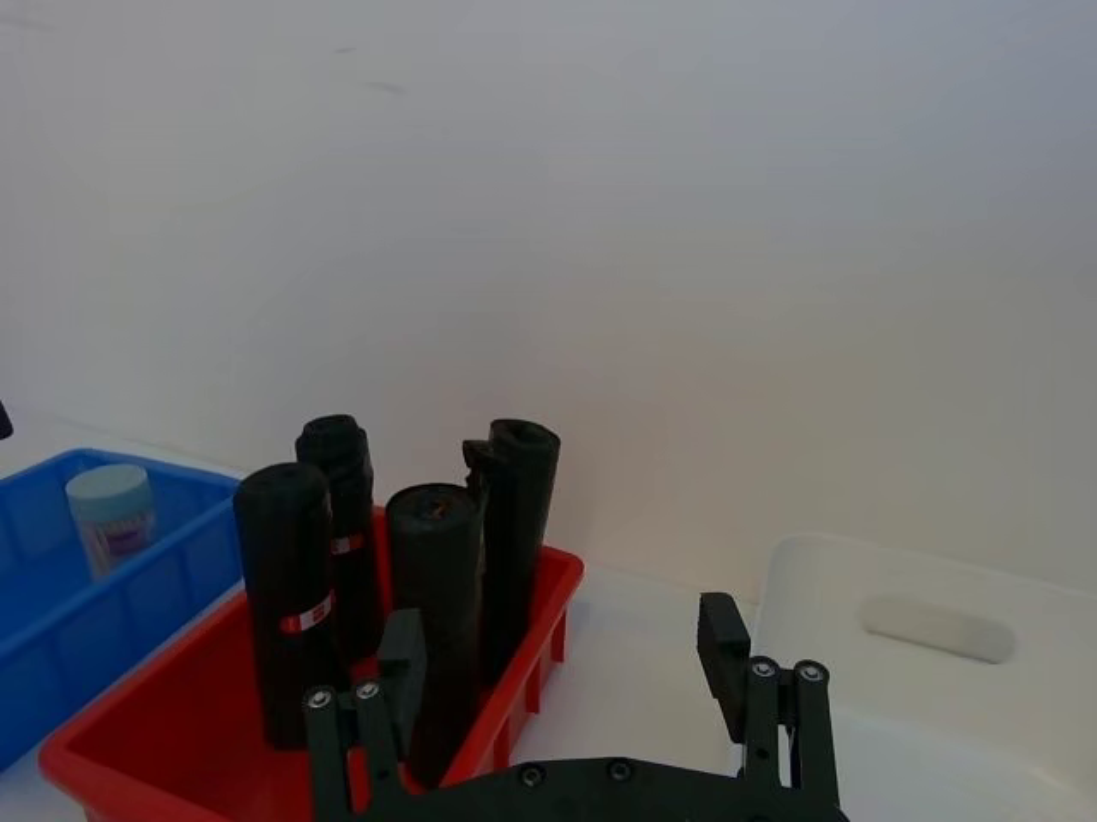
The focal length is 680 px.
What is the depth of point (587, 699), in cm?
42.7
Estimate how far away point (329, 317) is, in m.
0.567
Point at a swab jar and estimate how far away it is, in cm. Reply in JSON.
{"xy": [108, 516], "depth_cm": 46.3}
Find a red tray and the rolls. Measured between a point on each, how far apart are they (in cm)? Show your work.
Red tray: pixel (120, 738), depth ~ 31.8 cm
Rolls: pixel (288, 567), depth ~ 32.4 cm
Difference across the image ~ 11.2 cm
Depth difference = 32.4 - 31.8 = 0.6 cm
Straight-line distance = sqrt(difference across the image**2 + depth difference**2) = sqrt(11.2**2 + 0.6**2) = 11.2 cm
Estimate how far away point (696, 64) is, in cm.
39.2
